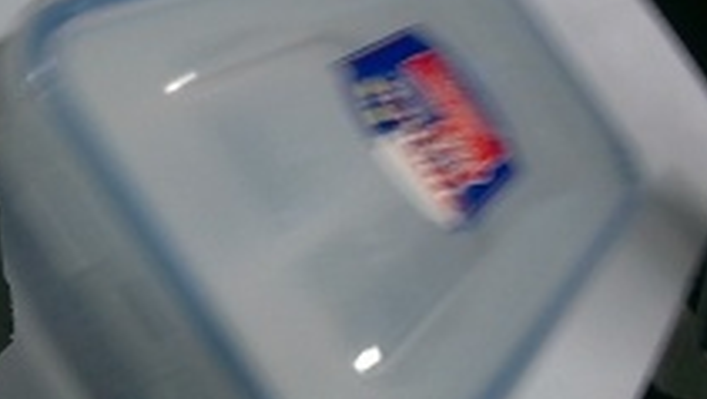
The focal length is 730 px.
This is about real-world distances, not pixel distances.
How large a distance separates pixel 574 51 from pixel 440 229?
300mm

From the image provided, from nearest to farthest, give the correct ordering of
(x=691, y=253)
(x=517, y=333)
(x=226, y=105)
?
(x=226, y=105) → (x=517, y=333) → (x=691, y=253)

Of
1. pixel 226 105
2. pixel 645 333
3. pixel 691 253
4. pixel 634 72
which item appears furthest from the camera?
pixel 634 72

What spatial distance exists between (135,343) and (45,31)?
0.199 ft

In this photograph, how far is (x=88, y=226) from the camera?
0.128 metres

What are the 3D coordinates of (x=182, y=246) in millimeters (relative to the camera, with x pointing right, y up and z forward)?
(-31, -8, 128)

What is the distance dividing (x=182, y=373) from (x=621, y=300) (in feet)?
0.871

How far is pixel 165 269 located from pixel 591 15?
1.388 ft

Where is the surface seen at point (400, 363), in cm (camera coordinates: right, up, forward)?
(0.9, -3.3, 15.1)

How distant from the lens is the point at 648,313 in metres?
0.357

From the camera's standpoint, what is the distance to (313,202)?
15.3 centimetres

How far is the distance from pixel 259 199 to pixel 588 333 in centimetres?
21.6

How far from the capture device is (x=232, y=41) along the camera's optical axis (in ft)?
0.517

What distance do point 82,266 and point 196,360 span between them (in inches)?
1.21

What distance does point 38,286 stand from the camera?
0.154 meters

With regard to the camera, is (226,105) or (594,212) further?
(594,212)

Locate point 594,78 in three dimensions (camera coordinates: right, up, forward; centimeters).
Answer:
(14.0, 7.1, 43.9)

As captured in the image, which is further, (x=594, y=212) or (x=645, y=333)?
(x=645, y=333)

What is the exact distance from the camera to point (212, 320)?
0.126 meters

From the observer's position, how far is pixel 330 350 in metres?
0.140

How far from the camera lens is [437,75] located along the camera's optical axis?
203 mm

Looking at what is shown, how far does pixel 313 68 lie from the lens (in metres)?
0.171
